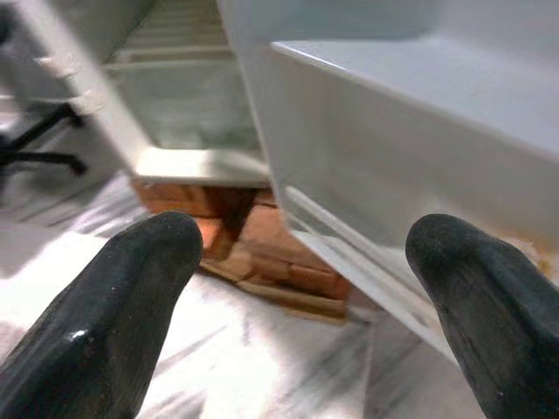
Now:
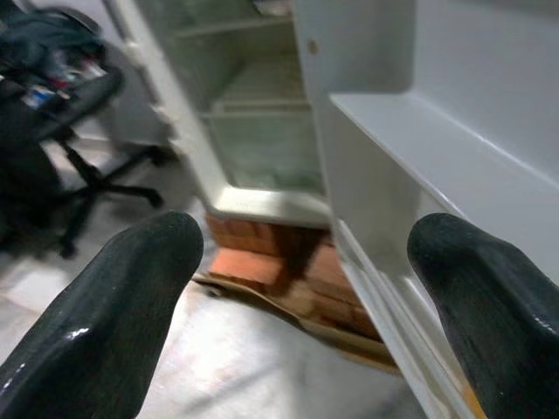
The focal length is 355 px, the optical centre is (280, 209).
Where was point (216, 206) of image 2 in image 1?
[140, 170]
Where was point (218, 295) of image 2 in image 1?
hidden
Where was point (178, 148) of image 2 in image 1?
[82, 108]
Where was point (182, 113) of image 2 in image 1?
[79, 65]
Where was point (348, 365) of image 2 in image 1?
[291, 320]
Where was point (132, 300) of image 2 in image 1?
on the gripper
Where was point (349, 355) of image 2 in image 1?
[292, 311]
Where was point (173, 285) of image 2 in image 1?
on the gripper
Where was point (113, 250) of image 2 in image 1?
on the gripper
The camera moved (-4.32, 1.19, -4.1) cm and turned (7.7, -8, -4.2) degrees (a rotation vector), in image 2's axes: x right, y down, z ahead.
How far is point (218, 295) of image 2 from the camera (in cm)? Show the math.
Same point in image 1: hidden, so can't triangulate
Depth ≈ 99.0 cm
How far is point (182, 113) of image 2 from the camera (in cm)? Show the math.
Same point in image 1: (79, 65)
Lens distortion: small
Without the rotation = (79, 65) rotated by (-7.7, 8, 4.2) degrees = (155, 114)
Shift in x = 155 − 182 = -27 px
Pixels from centre = 155 − 280 = -125 px
Depth = (focal length × move right − pixels from centre × move ahead) / shift = (355 × (-4.32) − (-125) × (-4.1)) / (-27) = (-1533.6 − 512.5) / (-27) = -2046.1 / (-27) = 75.8 cm
